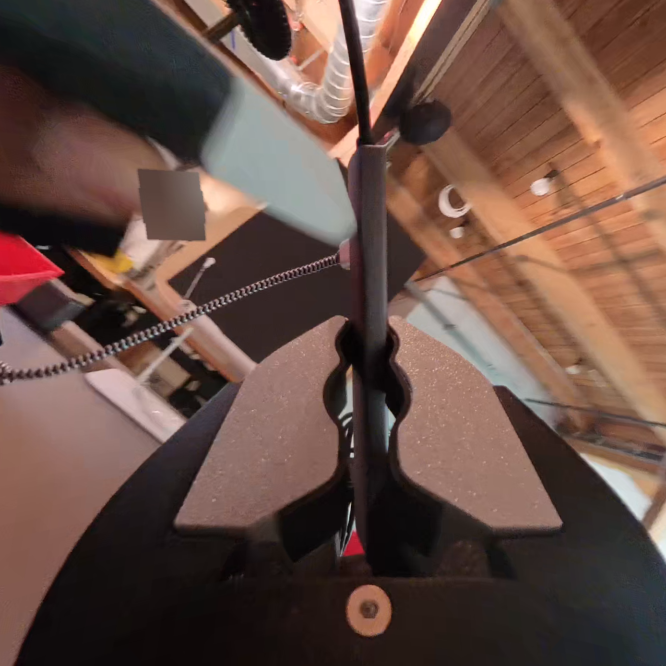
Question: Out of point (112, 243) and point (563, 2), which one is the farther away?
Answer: point (563, 2)

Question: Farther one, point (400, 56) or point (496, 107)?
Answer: point (496, 107)

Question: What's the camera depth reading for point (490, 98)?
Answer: 2.90 m.

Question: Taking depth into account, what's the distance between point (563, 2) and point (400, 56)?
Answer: Best guess: 0.95 m.

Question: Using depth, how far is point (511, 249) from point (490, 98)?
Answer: Around 1.25 m, point to point.

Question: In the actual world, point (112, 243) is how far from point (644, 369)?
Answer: I get 4.92 m.

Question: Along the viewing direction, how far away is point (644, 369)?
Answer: 3.69 m from the camera.

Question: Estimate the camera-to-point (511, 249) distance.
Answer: Approximately 3.47 m.

